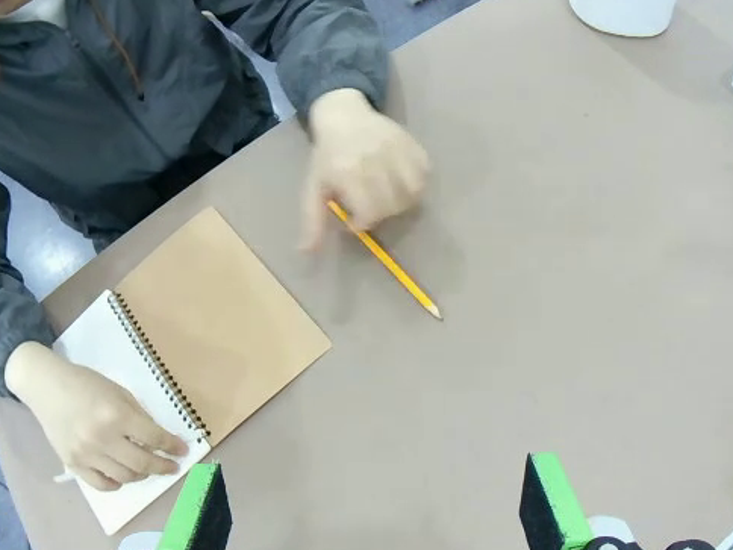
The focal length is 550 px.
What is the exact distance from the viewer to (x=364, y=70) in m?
0.505

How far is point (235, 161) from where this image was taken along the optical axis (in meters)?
0.573

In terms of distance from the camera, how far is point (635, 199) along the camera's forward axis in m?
0.479

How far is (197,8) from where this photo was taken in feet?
1.774

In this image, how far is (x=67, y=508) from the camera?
1.491 feet

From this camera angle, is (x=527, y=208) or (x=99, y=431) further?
(x=527, y=208)

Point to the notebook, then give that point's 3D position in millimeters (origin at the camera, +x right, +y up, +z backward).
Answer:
[233, 325], at (-123, -46, -497)

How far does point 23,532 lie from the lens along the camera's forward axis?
1293mm

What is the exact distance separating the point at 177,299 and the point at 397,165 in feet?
0.822

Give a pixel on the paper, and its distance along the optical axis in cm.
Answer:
(103, 347), 50.8 cm

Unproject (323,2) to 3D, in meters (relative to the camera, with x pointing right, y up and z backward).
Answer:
(-0.043, 0.289, -0.532)

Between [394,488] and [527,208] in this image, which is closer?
[394,488]

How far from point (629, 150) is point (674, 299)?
0.520 ft

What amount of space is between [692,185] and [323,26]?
0.401 m

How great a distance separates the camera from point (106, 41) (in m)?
0.466

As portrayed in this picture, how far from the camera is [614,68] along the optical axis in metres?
0.540

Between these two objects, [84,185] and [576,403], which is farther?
[84,185]

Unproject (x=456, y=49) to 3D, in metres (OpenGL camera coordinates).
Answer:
(0.103, 0.256, -0.583)

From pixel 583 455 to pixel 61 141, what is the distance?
589mm
